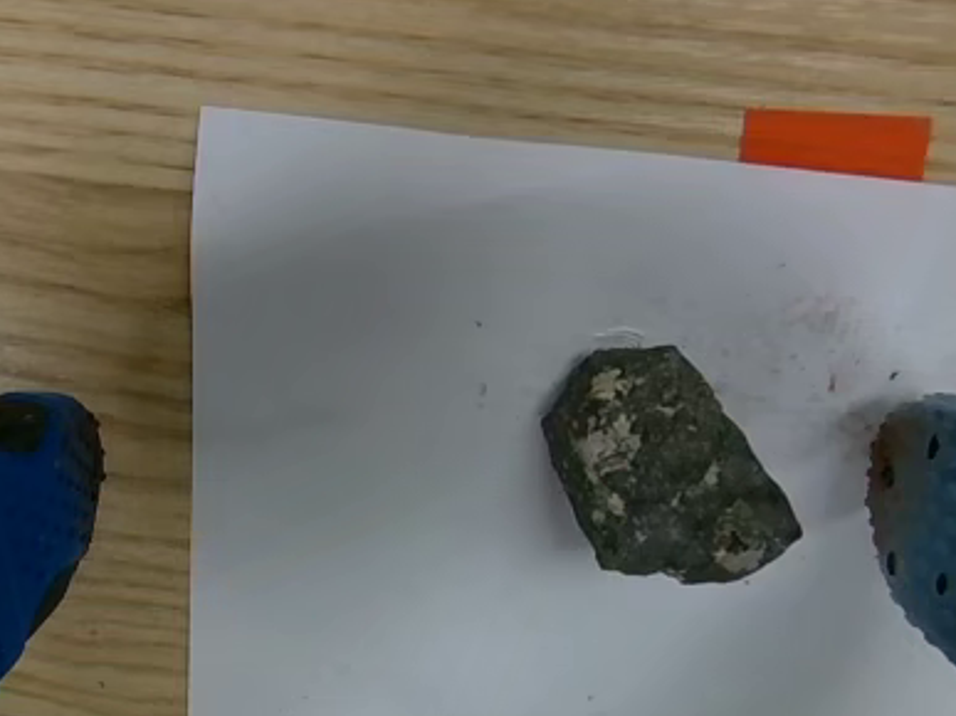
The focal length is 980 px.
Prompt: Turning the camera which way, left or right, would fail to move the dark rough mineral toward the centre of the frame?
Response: left

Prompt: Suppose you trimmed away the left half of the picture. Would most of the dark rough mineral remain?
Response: yes

